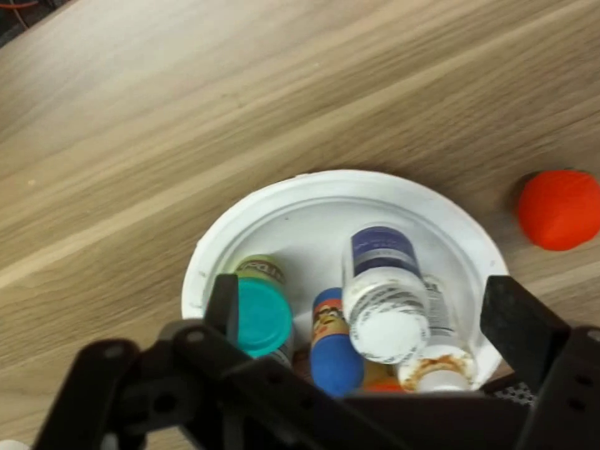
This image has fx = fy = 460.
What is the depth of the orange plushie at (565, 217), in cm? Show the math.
Actual size ≈ 4.5 cm
Endpoints: (542, 170), (579, 245)
Size in the image = sqrt((579 - 542)^2 + (245 - 170)^2) = 84 px
Depth = focal length * actual size / size in the image = 460 * 4.5 / 84 = 24.6 cm
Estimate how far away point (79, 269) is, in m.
0.34
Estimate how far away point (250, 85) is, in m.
0.27
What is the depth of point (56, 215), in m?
0.32
